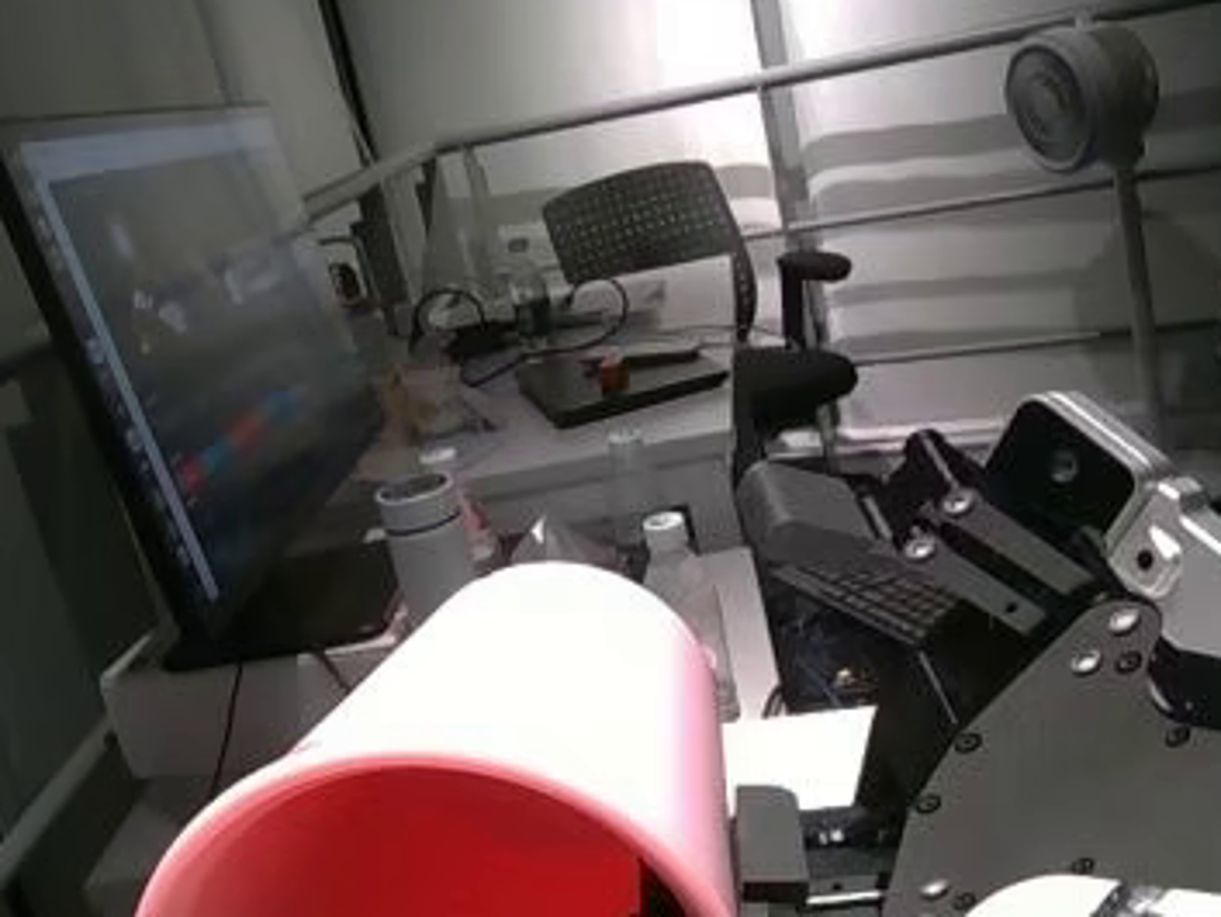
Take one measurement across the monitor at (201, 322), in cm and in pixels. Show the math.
Actual size ≈ 35.8 cm
Endpoints: (113, 115), (293, 539)
Size in pixels = √((293 - 113)² + (539 - 115)²) = 461 px
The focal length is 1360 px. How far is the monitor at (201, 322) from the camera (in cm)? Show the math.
Depth = focal length × actual size / size in pixels = 1360 × 35.8 / 461 = 105.6 cm
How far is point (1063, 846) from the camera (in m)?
0.271
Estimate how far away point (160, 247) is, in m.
1.035
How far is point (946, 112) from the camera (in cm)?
299.5
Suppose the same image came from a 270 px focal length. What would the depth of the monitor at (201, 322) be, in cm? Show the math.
Depth = focal length × actual size / size in pixels = 270 × 35.8 / 461 = 21.0 cm
